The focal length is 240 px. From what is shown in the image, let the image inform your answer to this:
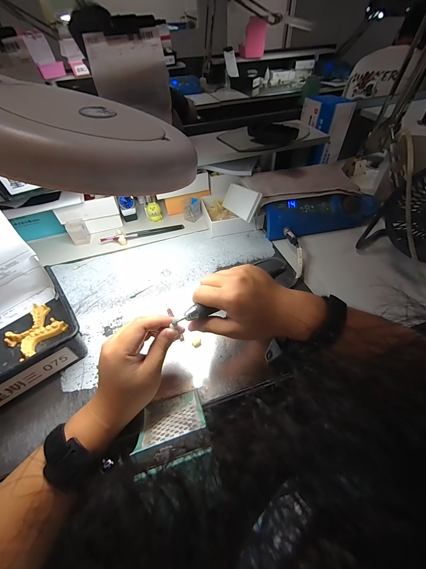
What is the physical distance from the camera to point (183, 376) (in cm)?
34.3

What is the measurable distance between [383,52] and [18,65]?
1.703 m

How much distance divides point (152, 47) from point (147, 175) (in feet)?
1.586

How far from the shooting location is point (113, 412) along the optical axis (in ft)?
0.823

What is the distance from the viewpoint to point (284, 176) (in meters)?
0.555

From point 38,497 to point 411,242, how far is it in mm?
588

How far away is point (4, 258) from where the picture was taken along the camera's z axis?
367mm

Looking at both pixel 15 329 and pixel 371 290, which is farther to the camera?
pixel 371 290

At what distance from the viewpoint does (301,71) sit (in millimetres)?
1880

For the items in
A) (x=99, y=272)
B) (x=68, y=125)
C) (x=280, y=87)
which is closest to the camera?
(x=68, y=125)

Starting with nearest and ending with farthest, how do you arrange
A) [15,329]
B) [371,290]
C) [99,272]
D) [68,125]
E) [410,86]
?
1. [68,125]
2. [15,329]
3. [371,290]
4. [99,272]
5. [410,86]

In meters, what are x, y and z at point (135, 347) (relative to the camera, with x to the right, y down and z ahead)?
(-0.084, 0.068, 0.257)

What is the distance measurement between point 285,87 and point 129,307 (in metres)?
2.046

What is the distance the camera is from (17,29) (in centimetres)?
143.1

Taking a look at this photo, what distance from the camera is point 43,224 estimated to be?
57.6cm

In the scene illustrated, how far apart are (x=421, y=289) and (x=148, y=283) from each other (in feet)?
1.643

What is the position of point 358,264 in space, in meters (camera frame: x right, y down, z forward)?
(0.297, -0.040, 0.483)

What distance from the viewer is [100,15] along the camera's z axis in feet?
3.358

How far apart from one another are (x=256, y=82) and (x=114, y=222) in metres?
1.759

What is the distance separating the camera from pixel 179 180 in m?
0.231

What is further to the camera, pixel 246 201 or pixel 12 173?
pixel 246 201

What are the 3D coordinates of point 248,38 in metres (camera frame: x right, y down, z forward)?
(0.247, -1.697, 1.634)

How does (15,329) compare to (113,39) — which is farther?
(113,39)
